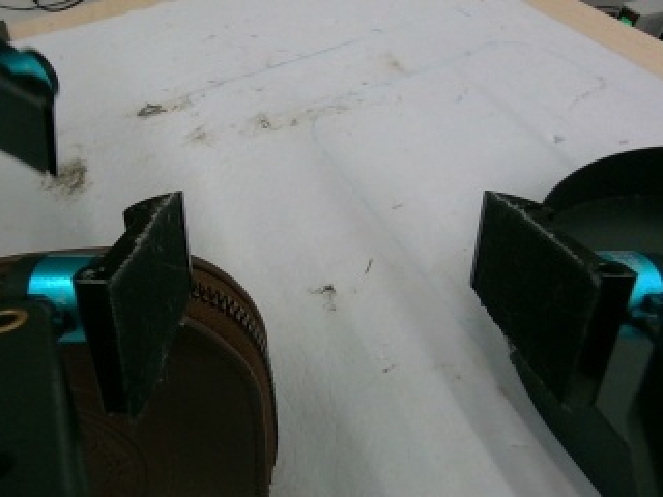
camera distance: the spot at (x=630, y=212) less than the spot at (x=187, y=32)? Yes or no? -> yes
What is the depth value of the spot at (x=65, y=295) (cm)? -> 7.3cm
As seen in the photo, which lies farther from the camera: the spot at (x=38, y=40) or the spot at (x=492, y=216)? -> the spot at (x=38, y=40)
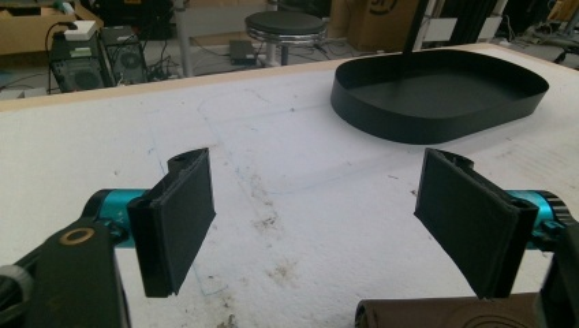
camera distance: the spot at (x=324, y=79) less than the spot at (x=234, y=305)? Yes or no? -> no
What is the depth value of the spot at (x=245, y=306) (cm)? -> 15.6cm
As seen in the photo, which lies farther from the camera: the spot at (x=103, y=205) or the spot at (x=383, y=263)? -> the spot at (x=383, y=263)
